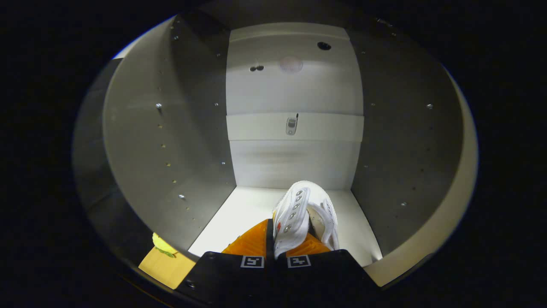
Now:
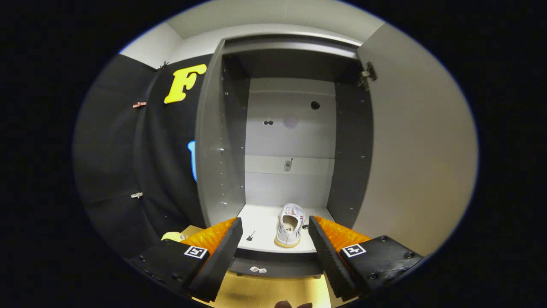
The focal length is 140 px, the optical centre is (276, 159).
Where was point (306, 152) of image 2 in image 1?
[320, 105]
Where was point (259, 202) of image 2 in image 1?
[255, 184]
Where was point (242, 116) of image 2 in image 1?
[218, 66]
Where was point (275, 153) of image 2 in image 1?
[272, 108]
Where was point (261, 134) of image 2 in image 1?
[248, 83]
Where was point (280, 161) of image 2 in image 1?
[279, 120]
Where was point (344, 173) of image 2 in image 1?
[385, 137]
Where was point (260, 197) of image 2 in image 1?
[256, 177]
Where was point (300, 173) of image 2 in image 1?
[311, 137]
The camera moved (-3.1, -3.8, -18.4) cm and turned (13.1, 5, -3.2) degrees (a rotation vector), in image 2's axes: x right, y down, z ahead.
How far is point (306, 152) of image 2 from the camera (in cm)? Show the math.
In image 1: (320, 105)
Lens distortion: too large to triangulate
Estimated depth ≈ 50.7 cm
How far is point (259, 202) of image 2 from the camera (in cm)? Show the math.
In image 1: (255, 184)
Lens distortion: too large to triangulate
Estimated depth ≈ 53.6 cm
